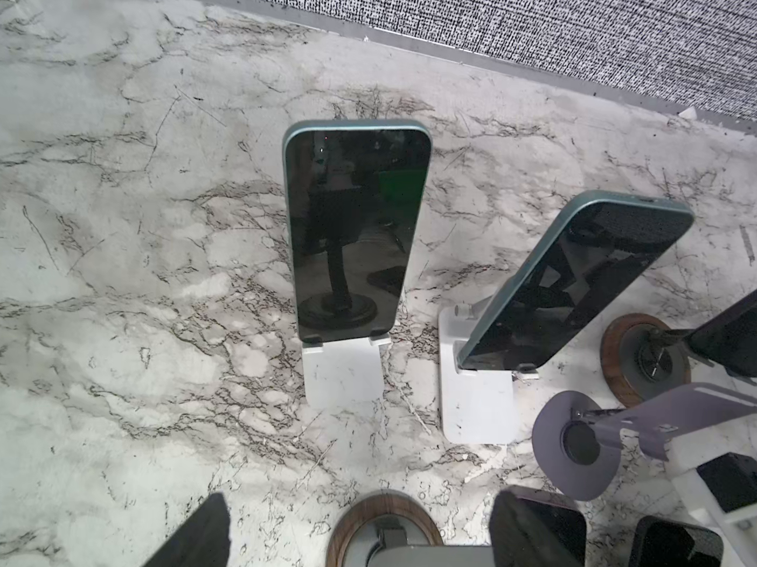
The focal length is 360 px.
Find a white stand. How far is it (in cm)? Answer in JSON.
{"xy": [341, 365], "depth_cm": 30.0}
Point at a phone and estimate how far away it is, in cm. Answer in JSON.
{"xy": [610, 233], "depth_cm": 17.8}
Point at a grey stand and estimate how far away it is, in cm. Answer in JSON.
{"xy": [578, 446], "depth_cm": 31.7}
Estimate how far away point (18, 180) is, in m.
0.301
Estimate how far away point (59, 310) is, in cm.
28.3
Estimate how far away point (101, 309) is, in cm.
28.8
